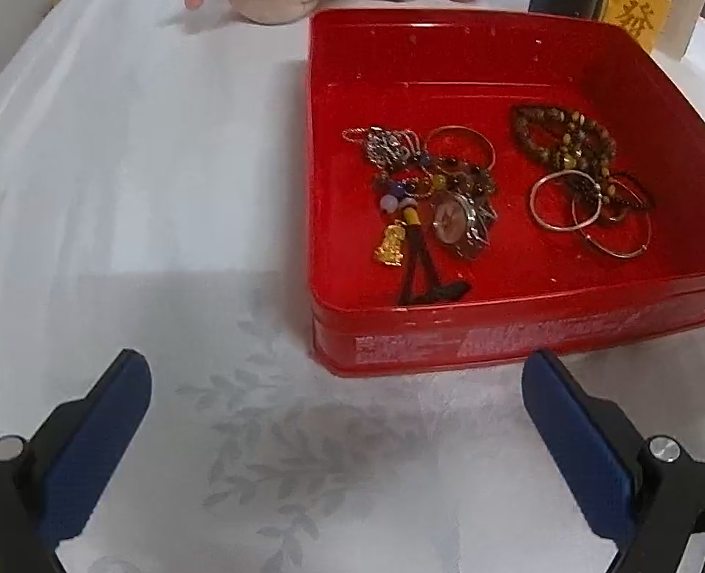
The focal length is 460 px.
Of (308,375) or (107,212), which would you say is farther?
(107,212)

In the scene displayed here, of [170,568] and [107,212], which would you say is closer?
[170,568]

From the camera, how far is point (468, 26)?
0.920 ft

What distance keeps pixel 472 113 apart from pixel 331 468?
0.256 m

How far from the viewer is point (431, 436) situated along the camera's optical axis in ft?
0.641

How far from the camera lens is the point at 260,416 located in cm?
20.0

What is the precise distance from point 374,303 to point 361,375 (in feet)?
0.131

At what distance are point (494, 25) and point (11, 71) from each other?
512 mm

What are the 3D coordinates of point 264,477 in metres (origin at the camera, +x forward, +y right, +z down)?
(0.186, -0.038, 0.085)

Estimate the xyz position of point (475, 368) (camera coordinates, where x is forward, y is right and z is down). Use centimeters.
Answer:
(21.1, 5.9, 4.0)

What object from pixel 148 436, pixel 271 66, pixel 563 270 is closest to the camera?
pixel 148 436

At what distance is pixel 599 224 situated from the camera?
0.254 metres

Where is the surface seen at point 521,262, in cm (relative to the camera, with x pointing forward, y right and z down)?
(24.1, 9.4, -1.2)

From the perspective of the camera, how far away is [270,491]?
183 millimetres

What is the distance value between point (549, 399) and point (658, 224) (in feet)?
0.761

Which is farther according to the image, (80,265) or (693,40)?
(693,40)

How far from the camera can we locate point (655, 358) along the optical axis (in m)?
0.209

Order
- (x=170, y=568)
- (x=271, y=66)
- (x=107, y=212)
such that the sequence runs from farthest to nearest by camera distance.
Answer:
(x=271, y=66)
(x=107, y=212)
(x=170, y=568)

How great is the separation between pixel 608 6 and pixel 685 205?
241 millimetres

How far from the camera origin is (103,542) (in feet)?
0.542

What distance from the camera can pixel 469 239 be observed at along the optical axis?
228 mm

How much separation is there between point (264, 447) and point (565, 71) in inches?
13.66

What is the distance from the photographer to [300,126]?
29.7 cm
